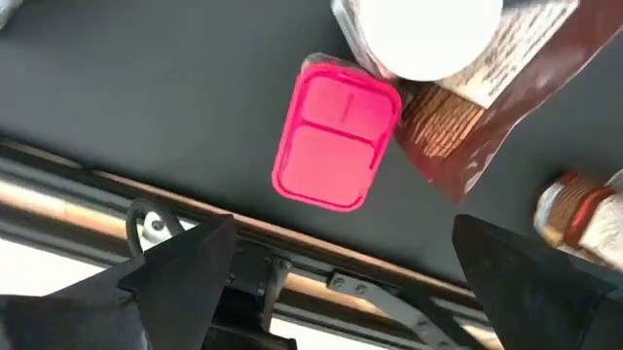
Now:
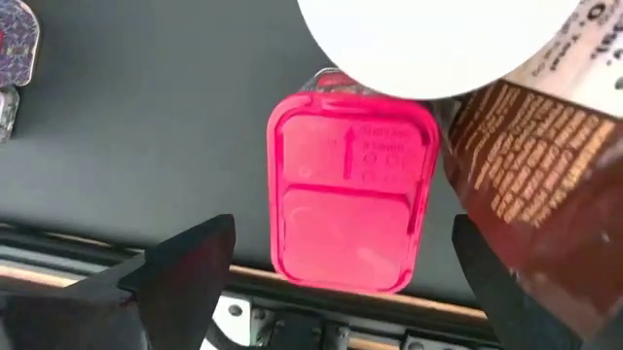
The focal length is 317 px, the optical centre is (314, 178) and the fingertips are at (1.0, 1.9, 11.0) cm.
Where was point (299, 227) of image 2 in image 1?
[301, 152]
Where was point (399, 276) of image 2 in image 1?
[356, 199]
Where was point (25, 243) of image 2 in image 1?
out of view
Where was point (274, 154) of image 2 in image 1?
[298, 98]
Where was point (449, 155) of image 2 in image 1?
[399, 127]
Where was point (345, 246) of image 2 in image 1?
[329, 170]
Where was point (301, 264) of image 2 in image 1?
[295, 179]
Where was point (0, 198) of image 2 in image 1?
out of view
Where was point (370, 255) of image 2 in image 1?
[343, 179]
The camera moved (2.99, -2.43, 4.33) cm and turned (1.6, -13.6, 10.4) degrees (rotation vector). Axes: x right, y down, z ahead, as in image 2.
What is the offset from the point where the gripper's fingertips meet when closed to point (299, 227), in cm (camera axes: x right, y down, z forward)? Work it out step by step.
Same point in image 1: (301, 152)
Lens distortion: small
Without the rotation = (301, 152) rotated by (-1.6, 13.6, -10.4) degrees = (373, 156)
Parallax in x = 373 - 299 = 74 px
Pixels from centre = 373 - 314 = 59 px
Depth = (focal length · move right - pixels from centre · move ahead) / parallax = (317 · 2.99 - 59 · 4.33) / 74 = (947.83 - 255.47) / 74 = 692.36 / 74 = 9.4 cm
Right of the camera = (x - centre x) · depth / focal length = (299 - 314) · 9.4 / 317 = -0.4 cm
Down from the camera = (y - centre y) · depth / focal length = (227 - 178) · 9.4 / 317 = 1.5 cm
Offset = (right, down, depth) - fingertips = (-0.4, 1.5, 9.4) - (1.0, 1.9, 11.0) = (-1.4, -0.4, -1.6) cm
Between the fingers? yes
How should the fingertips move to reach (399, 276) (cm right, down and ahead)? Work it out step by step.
Same point in image 1: (356, 199)
Lens distortion: small
Without the rotation = (356, 199) rotated by (-1.6, 13.6, -10.4) degrees = (441, 194)
Parallax in y = 194 - 276 = -82 px
Pixels from centre = 194 - 178 = 16 px
Depth = (focal length · move down - pixels from centre · move ahead) / parallax = (317 · (-2.43) - 16 · 4.33) / (-82) = (-770.31 - 69.28) / (-82) = -839.59 / (-82) = 10.2 cm
Right of the camera = (x - centre x) · depth / focal length = (399 - 314) · 10.2 / 317 = 2.7 cm
Down from the camera = (y - centre y) · depth / focal length = (276 - 178) · 10.2 / 317 = 3.2 cm
Offset = (right, down, depth) - fingertips = (2.7, 3.2, 10.2) - (1.0, 1.9, 11.0) = (1.7, 1.3, -0.8) cm
Between the fingers? yes
